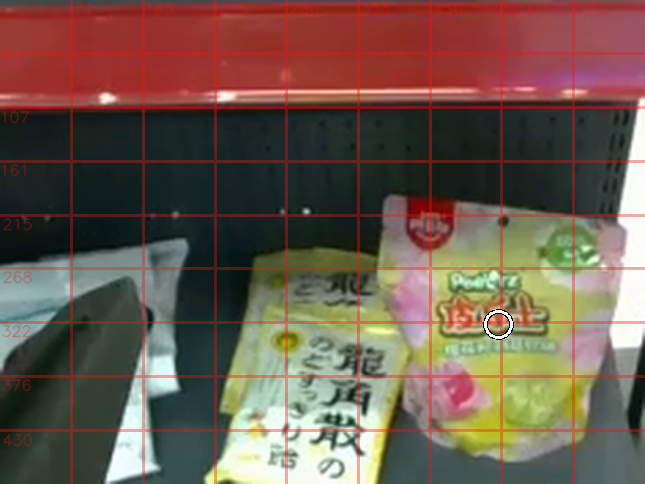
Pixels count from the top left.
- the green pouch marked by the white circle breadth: 15.4 centimetres
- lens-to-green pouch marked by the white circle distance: 64.6 centimetres
